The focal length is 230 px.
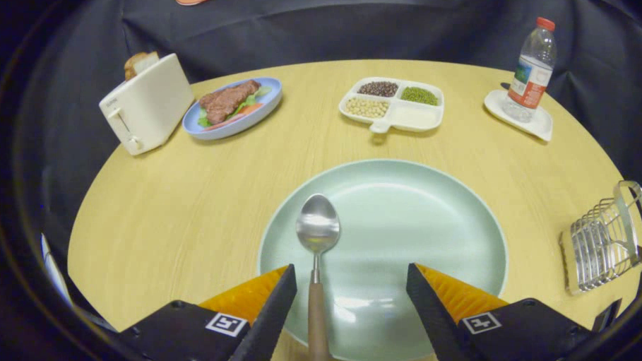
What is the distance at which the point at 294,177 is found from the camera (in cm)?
26.7

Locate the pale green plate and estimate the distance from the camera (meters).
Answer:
[421, 229], 0.188 meters

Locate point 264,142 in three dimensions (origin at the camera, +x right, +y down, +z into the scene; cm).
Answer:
(-8.6, -6.4, 33.0)

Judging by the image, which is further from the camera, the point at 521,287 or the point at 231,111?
the point at 231,111

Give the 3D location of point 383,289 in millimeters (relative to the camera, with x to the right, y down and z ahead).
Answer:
(45, 100, 157)

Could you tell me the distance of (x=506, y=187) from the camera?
0.202 metres

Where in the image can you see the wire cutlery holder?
(605, 239)

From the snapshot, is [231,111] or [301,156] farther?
[231,111]

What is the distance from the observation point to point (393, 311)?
0.141m

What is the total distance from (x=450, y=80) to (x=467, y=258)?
46.7 centimetres

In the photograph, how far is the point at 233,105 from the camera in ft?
1.238

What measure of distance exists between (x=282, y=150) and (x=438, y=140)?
0.216m

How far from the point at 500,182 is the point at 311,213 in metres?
0.221

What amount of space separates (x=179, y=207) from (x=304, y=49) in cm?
65.8

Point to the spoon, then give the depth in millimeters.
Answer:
[318, 265], 166 millimeters

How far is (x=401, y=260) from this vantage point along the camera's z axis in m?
0.172

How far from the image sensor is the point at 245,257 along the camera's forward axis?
19.8cm

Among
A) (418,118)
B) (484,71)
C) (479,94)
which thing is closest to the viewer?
(418,118)

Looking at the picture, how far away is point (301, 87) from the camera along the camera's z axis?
460 millimetres

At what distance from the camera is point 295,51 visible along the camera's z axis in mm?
635
